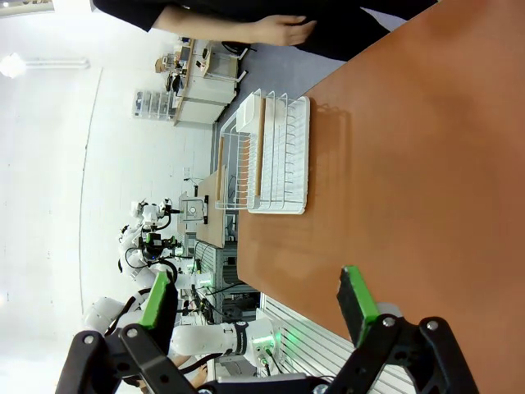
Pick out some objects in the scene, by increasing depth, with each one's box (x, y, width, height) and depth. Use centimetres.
- wooden desk: [239, 0, 286, 394], 43.5 cm
- wooden desk: [196, 166, 30, 82], 201.0 cm
- wooden desk: [174, 39, 20, 87], 319.0 cm
- white cabinet: [185, 76, 51, 30], 320.4 cm
- white cabinet: [179, 98, 45, 26], 341.6 cm

